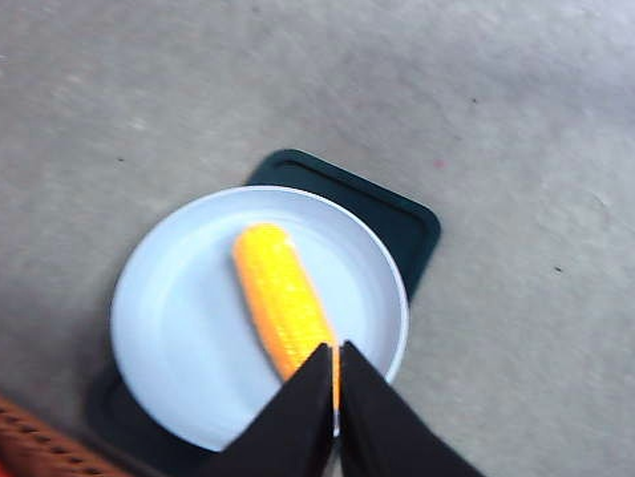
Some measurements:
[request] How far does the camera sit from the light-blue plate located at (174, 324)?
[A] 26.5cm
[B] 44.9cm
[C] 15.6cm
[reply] [B] 44.9cm
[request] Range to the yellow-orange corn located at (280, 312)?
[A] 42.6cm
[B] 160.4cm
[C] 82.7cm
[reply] [A] 42.6cm
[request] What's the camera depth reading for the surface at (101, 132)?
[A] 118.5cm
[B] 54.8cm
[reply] [B] 54.8cm
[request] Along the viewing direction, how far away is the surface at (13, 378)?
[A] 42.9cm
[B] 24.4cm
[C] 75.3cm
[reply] [A] 42.9cm
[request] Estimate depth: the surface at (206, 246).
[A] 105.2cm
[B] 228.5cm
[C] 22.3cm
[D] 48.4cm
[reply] [D] 48.4cm
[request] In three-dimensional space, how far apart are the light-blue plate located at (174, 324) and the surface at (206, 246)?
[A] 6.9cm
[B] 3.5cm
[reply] [A] 6.9cm
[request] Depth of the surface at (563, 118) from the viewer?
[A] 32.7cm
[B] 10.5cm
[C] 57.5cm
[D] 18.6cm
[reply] [C] 57.5cm
